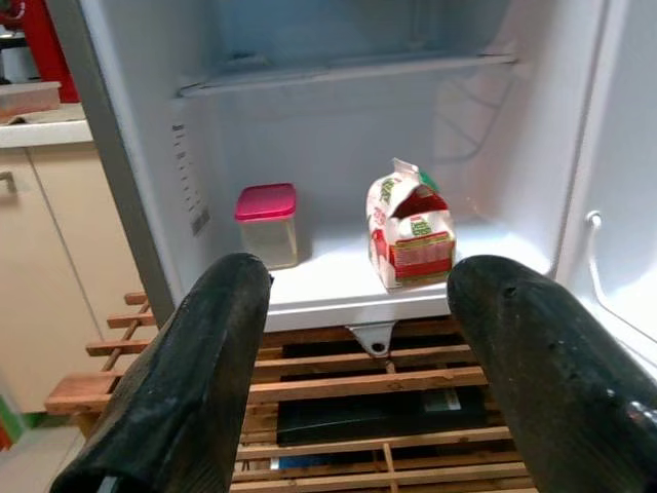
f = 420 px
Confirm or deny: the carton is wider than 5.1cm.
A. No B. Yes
B
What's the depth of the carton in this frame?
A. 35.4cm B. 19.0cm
A
